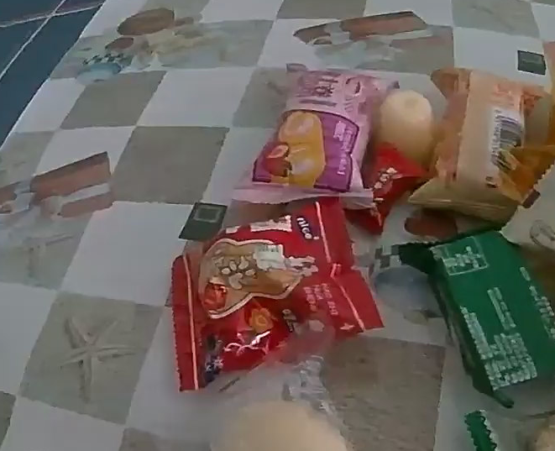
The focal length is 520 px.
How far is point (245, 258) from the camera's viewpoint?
0.681 ft

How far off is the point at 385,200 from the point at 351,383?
3.56 inches

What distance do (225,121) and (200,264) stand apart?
0.116 meters

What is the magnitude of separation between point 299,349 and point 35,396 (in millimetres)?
135

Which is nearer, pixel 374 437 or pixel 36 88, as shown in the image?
pixel 374 437

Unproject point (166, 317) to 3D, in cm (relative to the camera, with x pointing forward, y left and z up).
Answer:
(24.2, 5.4, -4.3)

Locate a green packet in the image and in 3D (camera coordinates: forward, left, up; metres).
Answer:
(501, 315), at (0.189, -0.089, -0.033)

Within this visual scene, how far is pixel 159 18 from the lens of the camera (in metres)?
0.417

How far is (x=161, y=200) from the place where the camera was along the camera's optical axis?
287 mm

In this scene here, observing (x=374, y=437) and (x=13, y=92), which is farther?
(x=13, y=92)

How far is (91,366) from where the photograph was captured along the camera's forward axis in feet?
0.761

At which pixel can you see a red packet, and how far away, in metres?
[266, 294], 0.206 metres

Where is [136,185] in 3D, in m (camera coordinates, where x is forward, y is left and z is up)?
(0.298, 0.083, 0.025)

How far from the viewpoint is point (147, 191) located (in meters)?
0.294

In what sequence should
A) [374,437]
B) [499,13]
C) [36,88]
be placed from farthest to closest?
1. [36,88]
2. [499,13]
3. [374,437]

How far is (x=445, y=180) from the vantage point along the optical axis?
233mm

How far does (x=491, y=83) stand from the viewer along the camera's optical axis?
0.252 metres

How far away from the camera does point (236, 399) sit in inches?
8.34

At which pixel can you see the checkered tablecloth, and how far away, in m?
(77,155), 0.325 m

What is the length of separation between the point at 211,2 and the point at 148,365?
1.051 ft
